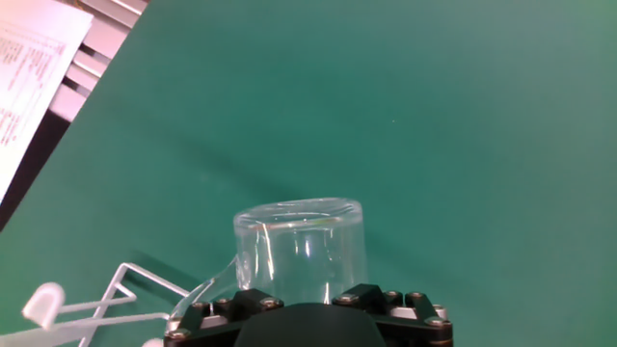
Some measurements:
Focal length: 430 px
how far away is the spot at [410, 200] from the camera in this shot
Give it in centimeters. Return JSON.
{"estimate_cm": 41.9}
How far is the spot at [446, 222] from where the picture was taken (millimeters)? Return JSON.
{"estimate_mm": 413}
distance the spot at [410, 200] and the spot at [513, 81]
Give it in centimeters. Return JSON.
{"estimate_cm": 15.6}
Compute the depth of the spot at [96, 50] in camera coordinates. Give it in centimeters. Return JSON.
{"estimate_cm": 46.5}
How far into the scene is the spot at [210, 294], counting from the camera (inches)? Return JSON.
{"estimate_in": 16.2}
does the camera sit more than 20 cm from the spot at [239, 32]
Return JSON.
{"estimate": true}
